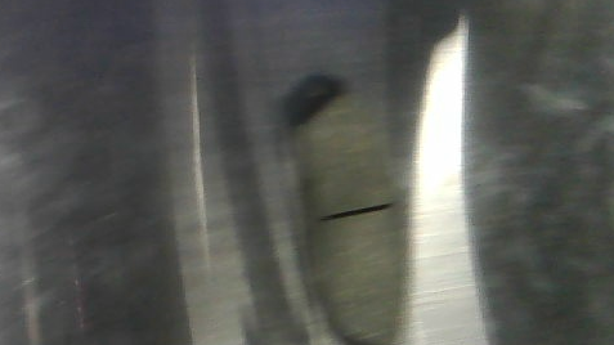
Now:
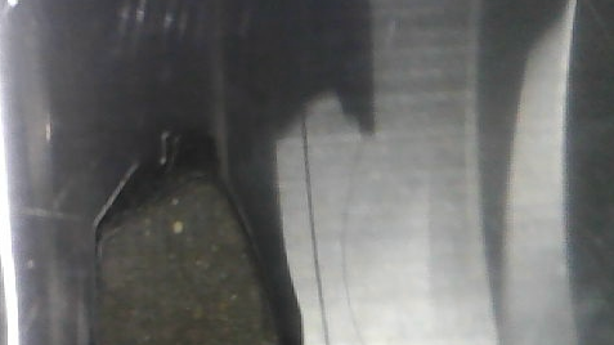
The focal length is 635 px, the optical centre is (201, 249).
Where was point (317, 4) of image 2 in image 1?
[381, 21]
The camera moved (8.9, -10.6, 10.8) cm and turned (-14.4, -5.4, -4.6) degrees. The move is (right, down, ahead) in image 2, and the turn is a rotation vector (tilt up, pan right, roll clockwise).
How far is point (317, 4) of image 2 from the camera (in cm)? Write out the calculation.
In image 1: (381, 21)
Lens distortion: small
Without the rotation = (381, 21) rotated by (14.4, 5.4, 4.6) degrees = (506, -173)
Parallax in x = 506 - 317 = 189 px
Pixels from centre = 506 - 201 = 305 px
Depth = (focal length * move right - pixels from centre * move ahead) / parallax = (635 * 8.9 - 305 * 10.8) / 189 = (5651.5 - 3294) / 189 = 2357.5 / 189 = 12.5 cm
